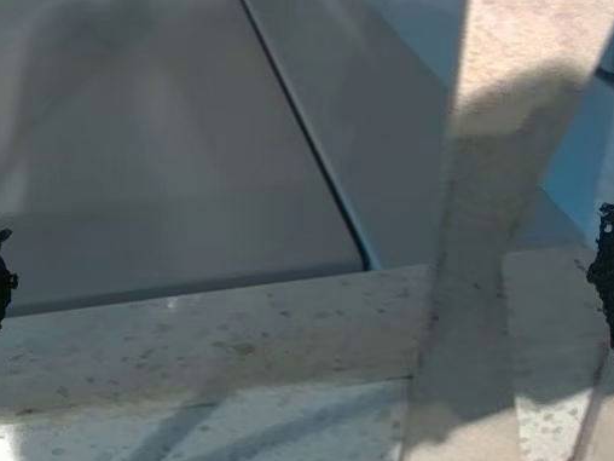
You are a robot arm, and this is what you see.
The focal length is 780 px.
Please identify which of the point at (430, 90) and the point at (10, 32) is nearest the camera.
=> point at (430, 90)
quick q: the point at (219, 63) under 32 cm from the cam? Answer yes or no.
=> no
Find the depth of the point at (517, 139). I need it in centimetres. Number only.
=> 15.6
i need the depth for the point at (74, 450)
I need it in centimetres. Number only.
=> 17.9
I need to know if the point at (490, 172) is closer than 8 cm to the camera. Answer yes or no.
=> no
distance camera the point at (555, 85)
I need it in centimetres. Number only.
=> 15.1
